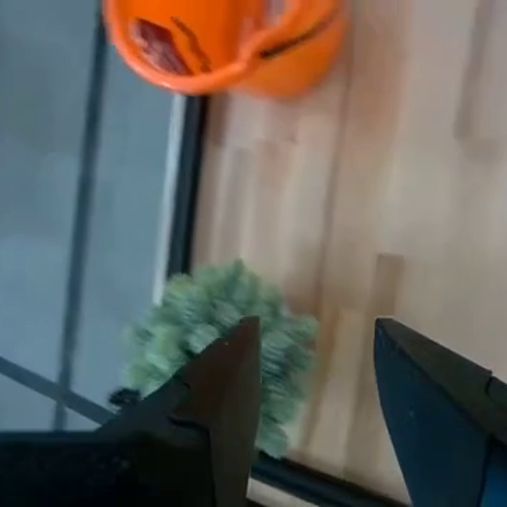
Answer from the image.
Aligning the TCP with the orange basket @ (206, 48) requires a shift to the left.
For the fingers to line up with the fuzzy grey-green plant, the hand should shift 4.9 cm left.
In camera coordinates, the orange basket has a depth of 39.5 cm.
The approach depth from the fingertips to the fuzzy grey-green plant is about 20.8 cm.
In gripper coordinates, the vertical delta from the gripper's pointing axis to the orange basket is 9.2 cm up.
